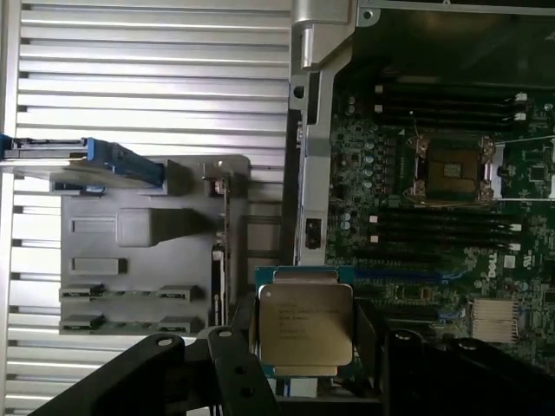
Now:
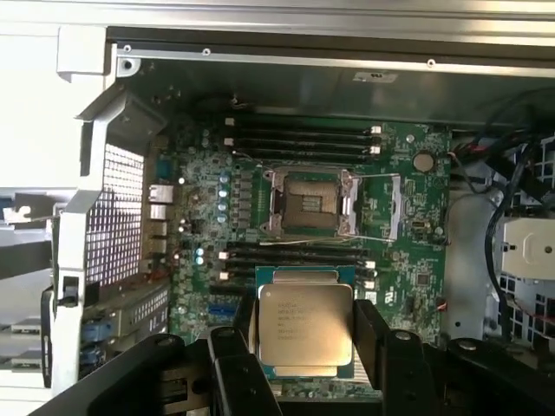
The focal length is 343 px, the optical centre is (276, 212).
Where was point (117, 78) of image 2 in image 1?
[356, 28]
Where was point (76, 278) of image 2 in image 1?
[319, 220]
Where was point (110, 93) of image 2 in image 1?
[344, 43]
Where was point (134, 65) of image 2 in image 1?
[374, 15]
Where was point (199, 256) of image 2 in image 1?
[346, 220]
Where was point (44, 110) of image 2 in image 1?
[180, 80]
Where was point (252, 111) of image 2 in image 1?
[395, 80]
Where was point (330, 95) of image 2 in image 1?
[504, 58]
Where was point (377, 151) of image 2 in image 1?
[523, 117]
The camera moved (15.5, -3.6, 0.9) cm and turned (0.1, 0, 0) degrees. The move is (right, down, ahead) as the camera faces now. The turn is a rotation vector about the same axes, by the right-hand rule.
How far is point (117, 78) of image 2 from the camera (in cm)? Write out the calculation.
In image 1: (356, 28)
Lens distortion: small
Without the rotation = (356, 28) rotated by (-0.1, 0, 0) degrees = (356, 29)
Disparity in x = 356 - 117 = 239 px
Pixels from centre = 356 - 276 = 80 px
Depth = (focal length · move right - pixels from centre · move ahead) / disparity = (343 · 15.5 - 80 · 0.9) / 239 = (5316.5 - 72) / 239 = 5244.5 / 239 = 21.9 cm
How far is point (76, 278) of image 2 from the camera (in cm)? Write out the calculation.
In image 1: (319, 220)
Lens distortion: small
Without the rotation = (319, 220) rotated by (-0.1, 0, 0) degrees = (319, 221)
Disparity in x = 319 - 76 = 243 px
Pixels from centre = 319 - 276 = 43 px
Depth = (focal length · move right - pixels from centre · move ahead) / disparity = (343 · 15.5 - 43 · 0.9) / 243 = (5316.5 - 38.7) / 243 = 5277.8 / 243 = 21.7 cm
